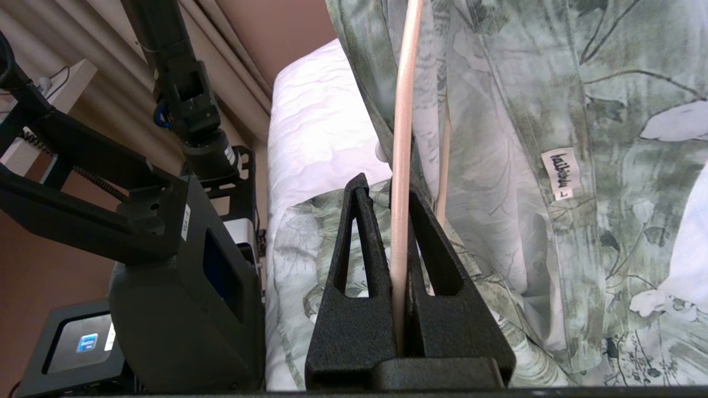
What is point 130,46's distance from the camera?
1.543 m

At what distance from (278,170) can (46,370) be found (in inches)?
18.13

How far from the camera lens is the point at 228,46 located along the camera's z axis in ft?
4.986

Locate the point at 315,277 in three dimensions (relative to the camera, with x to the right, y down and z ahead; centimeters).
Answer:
(-5.6, 10.7, 50.0)

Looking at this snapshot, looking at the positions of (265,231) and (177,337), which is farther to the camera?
(265,231)

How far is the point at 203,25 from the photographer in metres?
1.426

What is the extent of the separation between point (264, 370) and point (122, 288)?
262mm

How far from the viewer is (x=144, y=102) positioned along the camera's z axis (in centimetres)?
167.1

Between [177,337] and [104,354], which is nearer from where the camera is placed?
[177,337]

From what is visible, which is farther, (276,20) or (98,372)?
(276,20)

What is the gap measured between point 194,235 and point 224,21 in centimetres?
141.7

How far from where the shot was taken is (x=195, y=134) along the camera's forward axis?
0.636 meters

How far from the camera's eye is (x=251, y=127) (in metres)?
1.740

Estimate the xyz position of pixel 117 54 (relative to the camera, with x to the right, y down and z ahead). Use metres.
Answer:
(-1.029, -0.637, 1.525)

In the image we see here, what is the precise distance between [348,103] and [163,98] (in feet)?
1.151

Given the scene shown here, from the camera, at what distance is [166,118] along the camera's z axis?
0.606m

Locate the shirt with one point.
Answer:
[525, 110]

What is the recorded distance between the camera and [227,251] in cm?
46.2
